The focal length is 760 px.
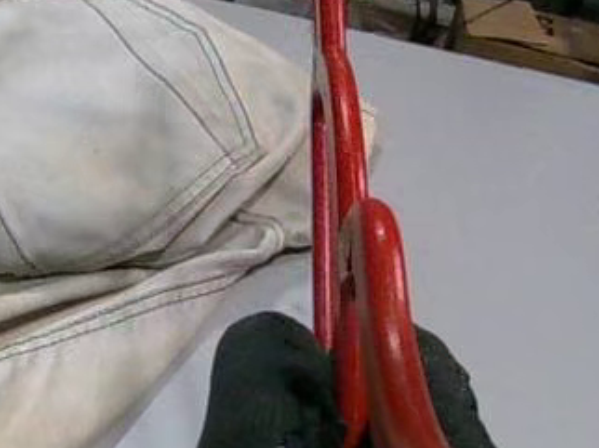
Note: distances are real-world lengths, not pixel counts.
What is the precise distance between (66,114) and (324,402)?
0.918 feet

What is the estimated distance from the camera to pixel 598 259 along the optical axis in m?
0.445

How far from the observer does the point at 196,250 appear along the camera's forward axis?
34.1cm

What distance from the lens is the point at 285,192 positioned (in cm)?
37.8

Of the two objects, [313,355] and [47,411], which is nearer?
[313,355]

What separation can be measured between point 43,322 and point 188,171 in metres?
0.091

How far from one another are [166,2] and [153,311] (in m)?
0.170

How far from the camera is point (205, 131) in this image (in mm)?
351

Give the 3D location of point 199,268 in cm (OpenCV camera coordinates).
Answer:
(-4.4, 2.0, 33.2)

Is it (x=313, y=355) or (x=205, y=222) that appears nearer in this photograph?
(x=313, y=355)

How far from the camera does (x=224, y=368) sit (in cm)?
8.1

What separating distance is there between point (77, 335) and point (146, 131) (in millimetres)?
100

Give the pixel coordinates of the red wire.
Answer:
(332,209)

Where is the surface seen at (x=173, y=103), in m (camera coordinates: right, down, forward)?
(-0.058, -0.054, 0.350)

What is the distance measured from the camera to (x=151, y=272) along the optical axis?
0.332 m

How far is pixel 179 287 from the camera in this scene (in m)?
0.322

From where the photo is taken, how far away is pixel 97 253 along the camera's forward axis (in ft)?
1.026
